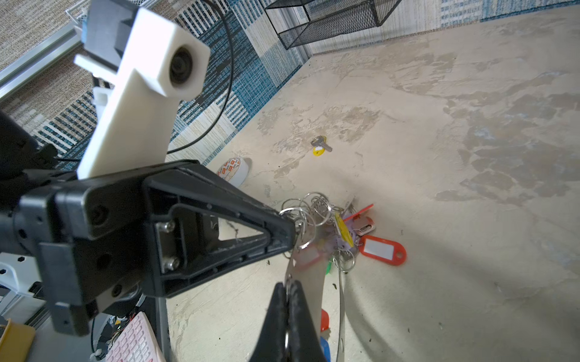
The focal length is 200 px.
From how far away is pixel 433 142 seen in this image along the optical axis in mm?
267

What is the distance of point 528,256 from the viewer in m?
0.162

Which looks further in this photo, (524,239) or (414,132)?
(414,132)

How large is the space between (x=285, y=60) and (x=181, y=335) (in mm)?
776

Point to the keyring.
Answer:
(381, 250)

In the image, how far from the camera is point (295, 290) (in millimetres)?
84

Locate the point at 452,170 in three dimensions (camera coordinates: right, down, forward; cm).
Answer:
(19.0, -0.8, 23.3)

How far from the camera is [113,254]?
96mm

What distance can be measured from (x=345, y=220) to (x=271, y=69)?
2.092 feet

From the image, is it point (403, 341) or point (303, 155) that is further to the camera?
point (303, 155)

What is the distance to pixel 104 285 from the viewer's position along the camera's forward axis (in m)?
0.095

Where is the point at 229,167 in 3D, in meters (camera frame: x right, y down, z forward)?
(-0.137, -0.024, 0.486)

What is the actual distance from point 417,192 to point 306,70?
0.557 m

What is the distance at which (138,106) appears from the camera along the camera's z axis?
106 mm

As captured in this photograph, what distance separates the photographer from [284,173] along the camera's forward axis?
1.296ft

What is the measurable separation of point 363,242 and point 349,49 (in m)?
0.545

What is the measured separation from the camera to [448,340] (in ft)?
0.520

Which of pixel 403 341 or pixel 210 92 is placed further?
pixel 210 92
